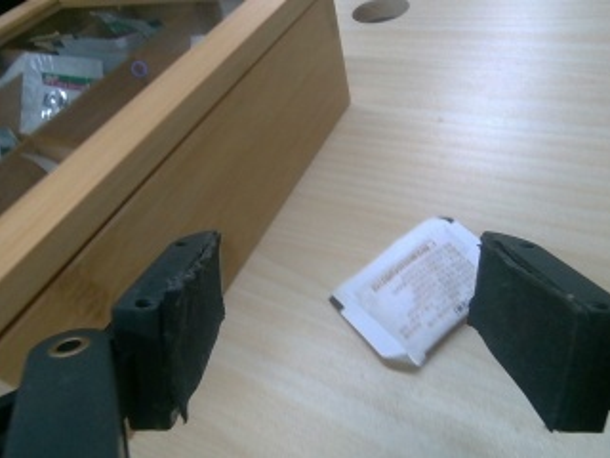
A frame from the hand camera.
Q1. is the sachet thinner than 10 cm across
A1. Yes.

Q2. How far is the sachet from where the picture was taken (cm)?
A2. 17

